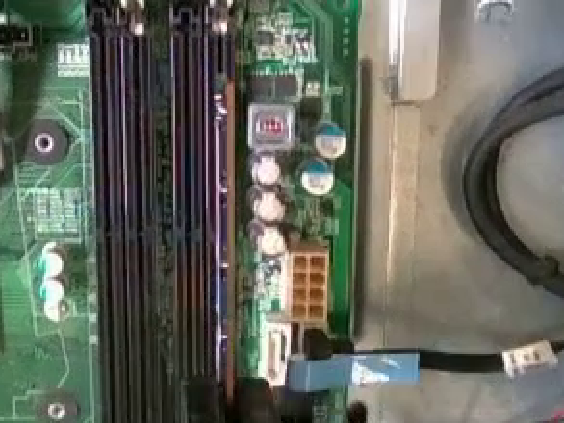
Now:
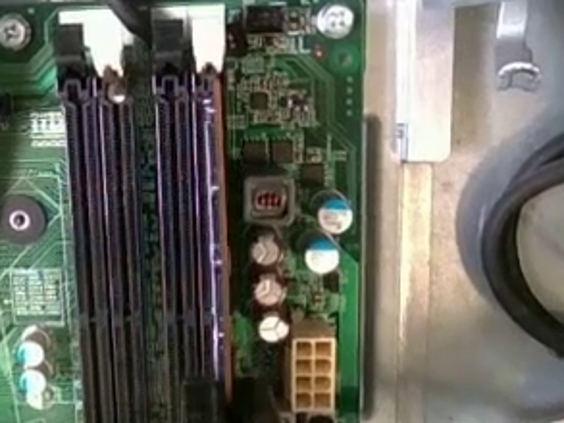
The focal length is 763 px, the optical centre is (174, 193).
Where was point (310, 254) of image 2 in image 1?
[308, 177]
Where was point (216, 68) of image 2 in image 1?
[227, 1]
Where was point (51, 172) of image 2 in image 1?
[74, 99]
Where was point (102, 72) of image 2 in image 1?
[126, 2]
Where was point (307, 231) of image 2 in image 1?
[304, 160]
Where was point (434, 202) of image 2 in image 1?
[421, 143]
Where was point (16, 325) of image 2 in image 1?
[37, 241]
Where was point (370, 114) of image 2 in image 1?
[364, 57]
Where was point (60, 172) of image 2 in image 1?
[83, 99]
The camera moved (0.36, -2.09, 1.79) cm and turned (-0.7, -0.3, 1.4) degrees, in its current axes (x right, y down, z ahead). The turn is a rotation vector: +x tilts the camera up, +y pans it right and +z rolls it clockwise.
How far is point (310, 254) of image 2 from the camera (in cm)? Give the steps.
In image 1: (308, 177)
Lens distortion: small
Corrected for the turn = (308, 177) rotated by (0.7, 0.3, -1.4) degrees = (312, 164)
Shift in y = 164 − 254 = -90 px
Pixels from centre = 164 − 193 = -29 px
Depth = (focal length × move down − pixels from centre × move ahead) / shift = (763 × (-2.09) − (-29) × 1.79) / (-90) = (-1594.67 − (-51.91)) / (-90) = -1542.76 / (-90) = 17.1 cm
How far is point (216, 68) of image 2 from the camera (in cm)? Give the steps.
In image 1: (227, 1)
Lens distortion: small
Corrected for the turn = (227, 1) rotated by (0.7, 0.3, -1.4) degrees = (226, -10)
Shift in y = -10 − 68 = -78 px
Pixels from centre = -10 − 193 = -203 px
Depth = (focal length × move down − pixels from centre × move ahead) / shift = (763 × (-2.09) − (-203) × 1.79) / (-78) = (-1594.67 − (-363.37)) / (-78) = -1231.3 / (-78) = 15.8 cm
